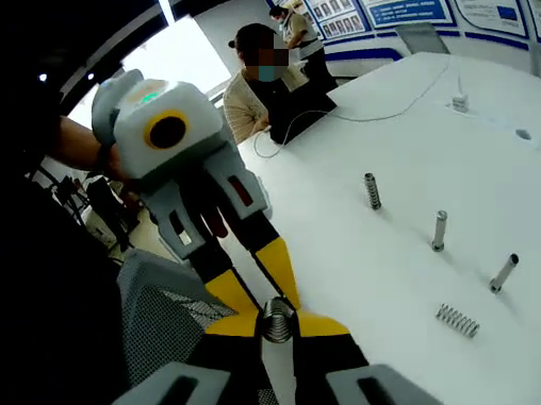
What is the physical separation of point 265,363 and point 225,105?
3.085ft

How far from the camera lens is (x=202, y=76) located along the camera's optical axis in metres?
3.55

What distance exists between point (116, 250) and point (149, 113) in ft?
11.30

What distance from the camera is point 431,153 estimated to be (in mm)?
310

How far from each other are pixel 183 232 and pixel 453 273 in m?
0.27

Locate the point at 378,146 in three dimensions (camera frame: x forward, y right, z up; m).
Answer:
(0.395, 0.211, 0.112)

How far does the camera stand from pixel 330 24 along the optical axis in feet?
8.02

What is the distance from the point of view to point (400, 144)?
367 mm

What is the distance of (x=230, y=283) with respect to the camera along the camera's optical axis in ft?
0.42

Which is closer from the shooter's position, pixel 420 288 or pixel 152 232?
pixel 420 288

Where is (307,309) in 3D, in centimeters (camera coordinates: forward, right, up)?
(24.0, 4.3, -12.7)

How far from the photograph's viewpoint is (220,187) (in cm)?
15.5

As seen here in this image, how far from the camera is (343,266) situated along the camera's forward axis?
26.0cm

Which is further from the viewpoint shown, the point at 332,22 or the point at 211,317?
the point at 332,22

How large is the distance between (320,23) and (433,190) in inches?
144.34

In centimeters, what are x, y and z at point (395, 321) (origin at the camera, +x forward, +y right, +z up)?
(17.9, 12.7, -12.1)

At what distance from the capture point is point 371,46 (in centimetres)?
218.2

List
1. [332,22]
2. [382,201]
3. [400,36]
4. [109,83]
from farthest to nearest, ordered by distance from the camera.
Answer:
1. [332,22]
2. [400,36]
3. [382,201]
4. [109,83]

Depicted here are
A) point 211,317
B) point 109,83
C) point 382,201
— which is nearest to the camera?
point 109,83

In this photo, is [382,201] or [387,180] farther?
[387,180]

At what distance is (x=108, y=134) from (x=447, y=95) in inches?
27.00

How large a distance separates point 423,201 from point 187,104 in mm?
303

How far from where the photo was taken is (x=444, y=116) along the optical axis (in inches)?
13.98
